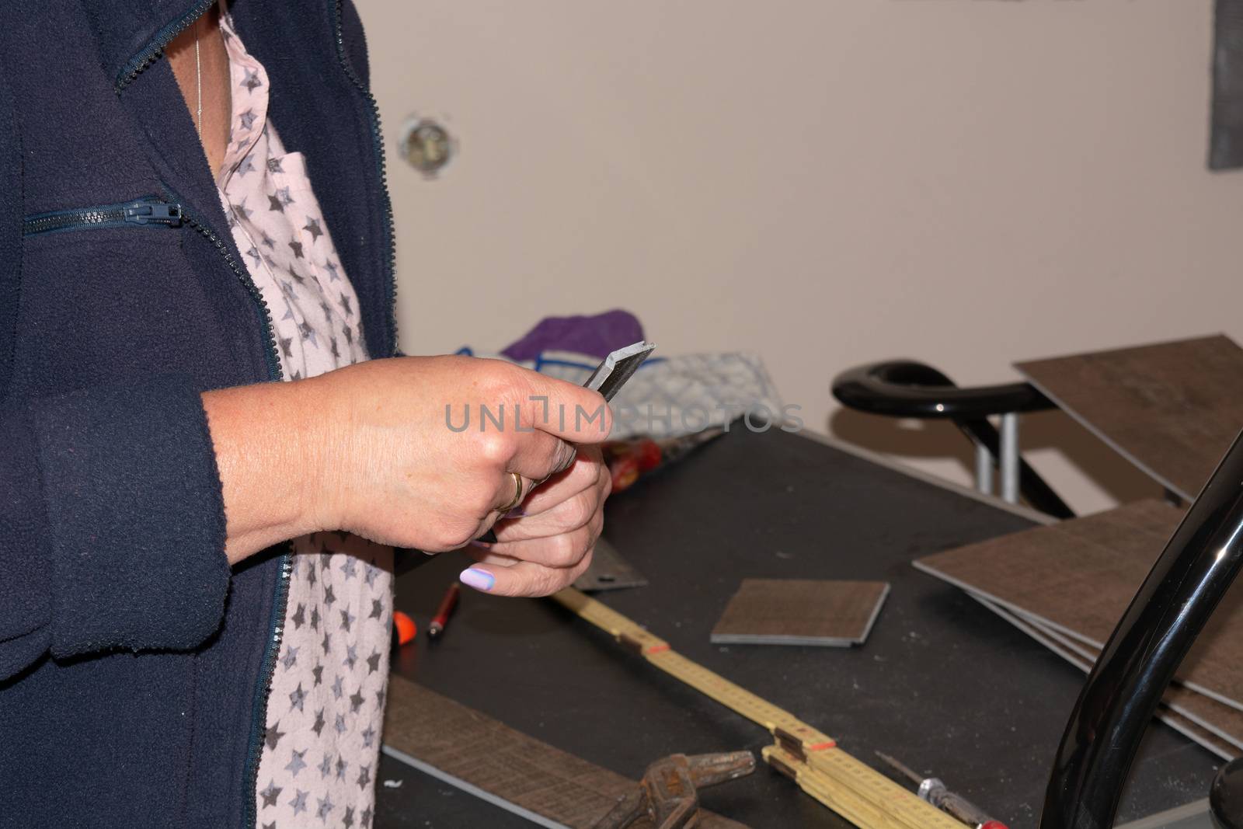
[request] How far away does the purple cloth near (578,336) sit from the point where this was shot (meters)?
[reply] 1.683m.
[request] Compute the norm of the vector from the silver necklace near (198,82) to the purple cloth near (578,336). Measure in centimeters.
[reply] 77.0cm.
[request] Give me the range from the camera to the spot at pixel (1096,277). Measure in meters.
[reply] 2.190m.
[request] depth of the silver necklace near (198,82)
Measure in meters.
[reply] 0.938m.
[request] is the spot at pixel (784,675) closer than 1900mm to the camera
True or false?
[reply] True.
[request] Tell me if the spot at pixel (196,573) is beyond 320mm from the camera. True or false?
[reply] True.
